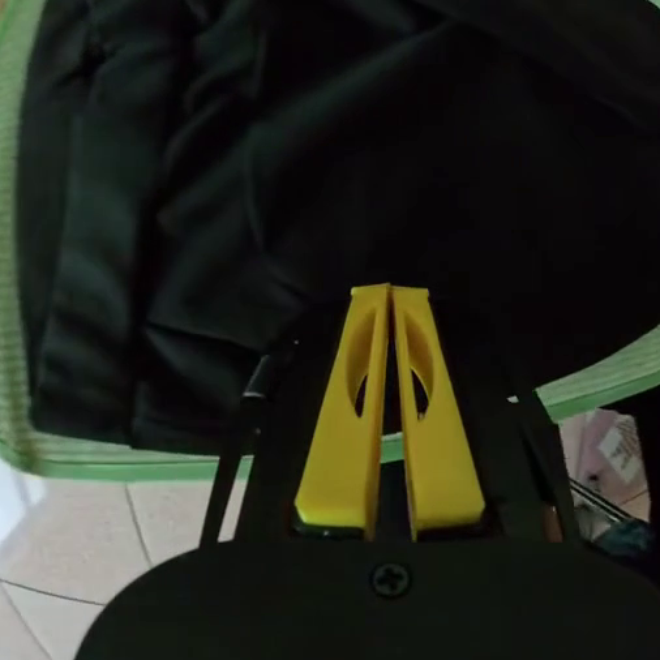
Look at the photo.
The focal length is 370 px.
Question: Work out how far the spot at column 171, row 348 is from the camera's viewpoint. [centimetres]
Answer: 21.1 centimetres

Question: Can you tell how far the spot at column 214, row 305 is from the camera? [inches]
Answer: 8.3 inches

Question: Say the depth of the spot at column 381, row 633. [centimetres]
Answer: 4.2 centimetres

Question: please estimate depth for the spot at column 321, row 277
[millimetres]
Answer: 208 millimetres

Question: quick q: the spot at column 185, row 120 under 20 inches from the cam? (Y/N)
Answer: Y

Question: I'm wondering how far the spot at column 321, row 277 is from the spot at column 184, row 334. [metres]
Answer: 0.088 metres

